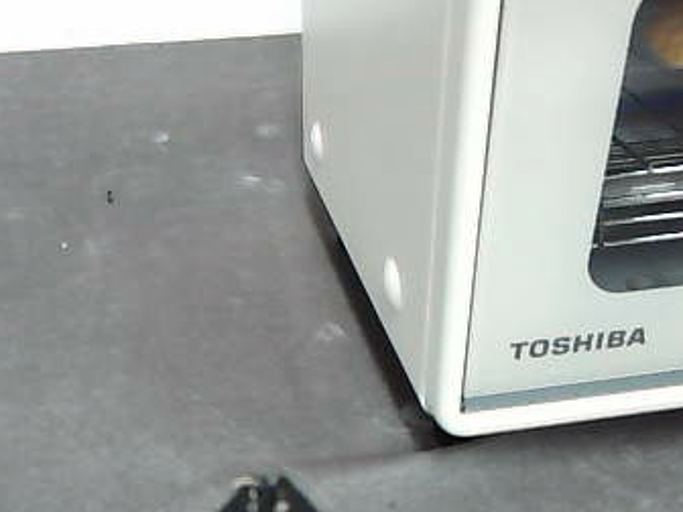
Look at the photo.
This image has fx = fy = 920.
How far is the oven at column 580, row 139 away from the surface at column 574, row 476?
approximately 119 millimetres
How far is the surface at column 391, row 236 away from the surface at column 285, row 208?
approximately 169 millimetres
How far is the surface at column 576, row 263 away from the surface at column 307, row 305?
approximately 150 millimetres
How far is the surface at column 165, row 153 away from the surface at column 96, row 159?
approximately 38 millimetres
